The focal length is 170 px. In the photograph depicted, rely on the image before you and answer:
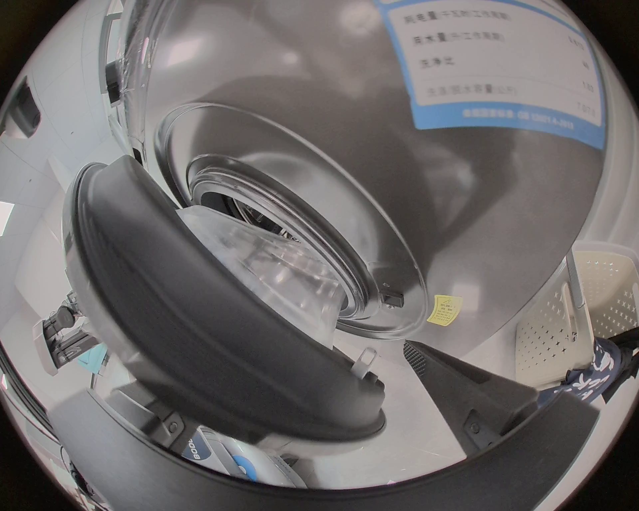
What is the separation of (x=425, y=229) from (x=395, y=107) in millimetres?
53

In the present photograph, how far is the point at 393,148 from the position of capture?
0.053 metres

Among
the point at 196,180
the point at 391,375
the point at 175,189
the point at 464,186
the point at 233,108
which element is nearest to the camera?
the point at 464,186

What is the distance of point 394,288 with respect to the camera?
138 mm

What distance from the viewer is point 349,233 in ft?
0.374

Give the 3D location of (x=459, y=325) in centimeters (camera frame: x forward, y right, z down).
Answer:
(11.5, 11.6, 5.9)

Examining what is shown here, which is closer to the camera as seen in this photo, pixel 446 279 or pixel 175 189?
pixel 446 279

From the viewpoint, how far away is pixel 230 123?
84 mm

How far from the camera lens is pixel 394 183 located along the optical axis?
2.55 inches

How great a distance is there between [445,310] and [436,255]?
6.1cm

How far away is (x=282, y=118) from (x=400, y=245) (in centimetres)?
8.8

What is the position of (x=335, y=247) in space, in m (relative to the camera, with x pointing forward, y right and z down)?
(0.139, 0.013, -0.006)

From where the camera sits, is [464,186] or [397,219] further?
[397,219]

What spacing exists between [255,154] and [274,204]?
0.139 feet

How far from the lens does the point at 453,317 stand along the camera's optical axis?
112 millimetres

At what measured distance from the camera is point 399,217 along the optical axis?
0.077m

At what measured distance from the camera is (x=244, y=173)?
125mm
